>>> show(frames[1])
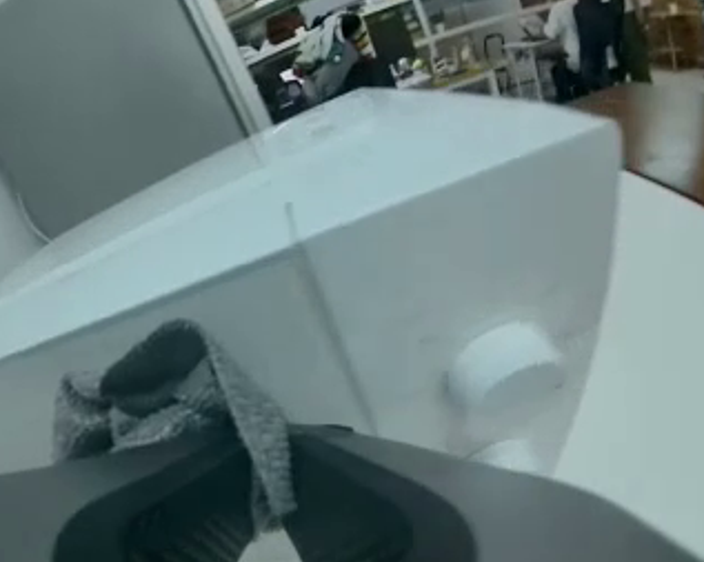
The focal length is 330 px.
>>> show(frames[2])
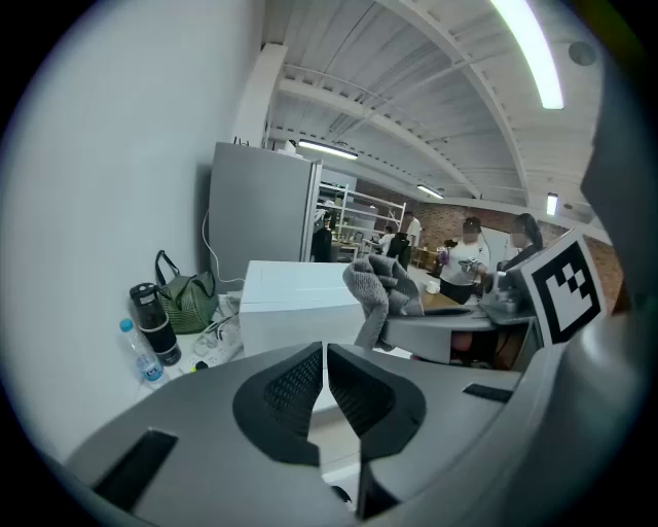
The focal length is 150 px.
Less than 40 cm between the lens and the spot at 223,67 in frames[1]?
no
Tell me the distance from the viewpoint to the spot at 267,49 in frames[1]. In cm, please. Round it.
around 280 cm
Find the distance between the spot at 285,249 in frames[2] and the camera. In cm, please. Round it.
around 85 cm
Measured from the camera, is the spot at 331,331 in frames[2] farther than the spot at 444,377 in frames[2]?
yes
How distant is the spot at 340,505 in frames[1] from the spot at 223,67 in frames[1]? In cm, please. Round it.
around 67 cm
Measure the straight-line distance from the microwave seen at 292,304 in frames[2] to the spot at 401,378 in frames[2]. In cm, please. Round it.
around 30 cm
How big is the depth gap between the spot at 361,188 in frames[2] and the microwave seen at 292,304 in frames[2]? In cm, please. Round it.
around 377 cm
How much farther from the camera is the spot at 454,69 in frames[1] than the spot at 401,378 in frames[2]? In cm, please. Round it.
218 cm
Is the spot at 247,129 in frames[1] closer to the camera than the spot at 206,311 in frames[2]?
no
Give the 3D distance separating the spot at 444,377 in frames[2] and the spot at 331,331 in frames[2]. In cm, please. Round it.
around 35 cm
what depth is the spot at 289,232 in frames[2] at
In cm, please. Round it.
around 83 cm
